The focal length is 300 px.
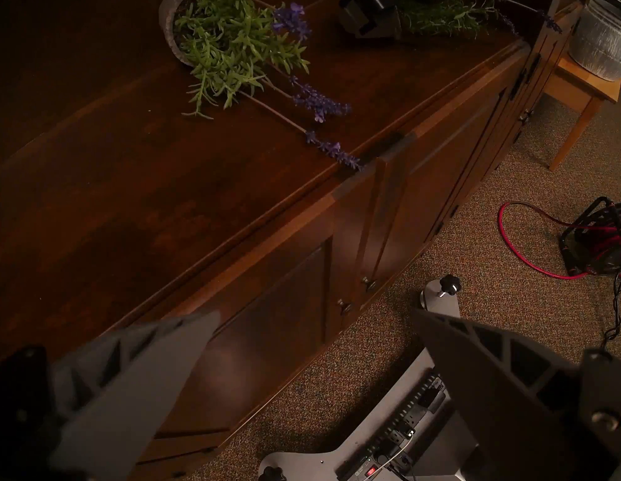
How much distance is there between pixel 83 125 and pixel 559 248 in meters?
1.45

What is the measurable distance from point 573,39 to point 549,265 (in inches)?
35.24

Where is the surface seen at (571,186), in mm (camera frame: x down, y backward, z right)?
(-241, -1208, 1192)

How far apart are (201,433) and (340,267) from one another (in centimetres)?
37.0

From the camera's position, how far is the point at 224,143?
276 mm

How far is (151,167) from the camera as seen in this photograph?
10.33 inches

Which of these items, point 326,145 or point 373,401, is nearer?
point 326,145

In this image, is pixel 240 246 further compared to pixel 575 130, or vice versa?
pixel 575 130

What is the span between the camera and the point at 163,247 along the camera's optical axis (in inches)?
8.69

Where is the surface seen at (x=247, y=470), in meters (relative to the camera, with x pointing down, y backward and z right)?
(0.625, -0.754, -0.170)

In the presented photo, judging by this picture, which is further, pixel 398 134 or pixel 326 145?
pixel 398 134

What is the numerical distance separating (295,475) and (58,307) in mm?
720

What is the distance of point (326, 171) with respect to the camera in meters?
0.26

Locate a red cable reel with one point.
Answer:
[616, 233]

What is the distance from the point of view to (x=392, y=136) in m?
0.29

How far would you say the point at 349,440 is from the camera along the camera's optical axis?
71.0 centimetres

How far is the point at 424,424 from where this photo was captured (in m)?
0.69

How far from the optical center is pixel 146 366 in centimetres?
7.8
